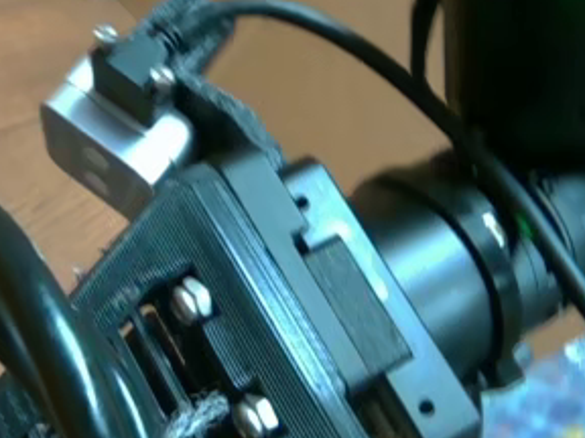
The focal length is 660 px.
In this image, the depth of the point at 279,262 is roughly 11 cm.
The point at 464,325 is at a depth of 16 cm.
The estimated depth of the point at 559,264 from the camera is 16 cm.
